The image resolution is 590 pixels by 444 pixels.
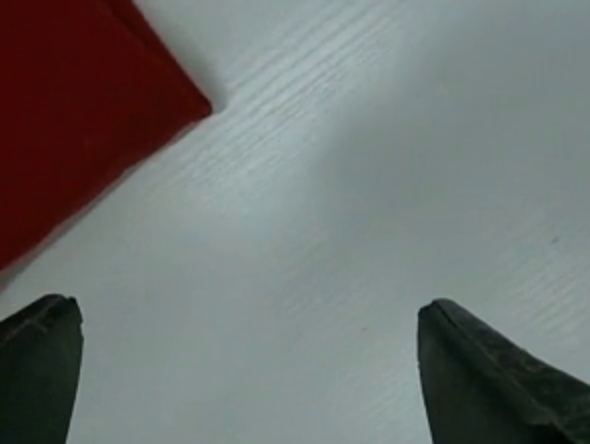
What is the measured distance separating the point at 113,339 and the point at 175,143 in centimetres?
8.6

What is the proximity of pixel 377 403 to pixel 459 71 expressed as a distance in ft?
0.43

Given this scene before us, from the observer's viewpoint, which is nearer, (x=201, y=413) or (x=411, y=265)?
(x=411, y=265)

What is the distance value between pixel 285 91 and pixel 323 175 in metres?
0.03

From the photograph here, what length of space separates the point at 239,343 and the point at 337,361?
0.130 ft

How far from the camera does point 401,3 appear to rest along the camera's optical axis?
10.88 inches

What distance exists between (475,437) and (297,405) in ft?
0.70

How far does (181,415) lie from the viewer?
0.32m

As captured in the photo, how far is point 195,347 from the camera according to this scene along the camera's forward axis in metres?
0.32

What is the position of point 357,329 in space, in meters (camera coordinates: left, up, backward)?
(-0.024, -0.041, -0.304)

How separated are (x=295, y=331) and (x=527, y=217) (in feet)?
0.32

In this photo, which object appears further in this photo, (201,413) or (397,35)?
(201,413)

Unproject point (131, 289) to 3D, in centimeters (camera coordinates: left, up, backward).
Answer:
(6.6, -2.7, -31.4)

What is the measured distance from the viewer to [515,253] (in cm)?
28.9

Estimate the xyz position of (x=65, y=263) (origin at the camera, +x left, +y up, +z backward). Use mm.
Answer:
(94, -17, -316)

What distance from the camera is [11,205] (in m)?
0.29

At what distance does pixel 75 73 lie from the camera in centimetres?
27.3

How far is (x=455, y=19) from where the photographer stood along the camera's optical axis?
0.28 m

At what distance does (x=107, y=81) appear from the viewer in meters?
0.27

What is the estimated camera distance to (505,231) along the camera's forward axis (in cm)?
28.8

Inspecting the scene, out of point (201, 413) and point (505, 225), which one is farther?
point (201, 413)
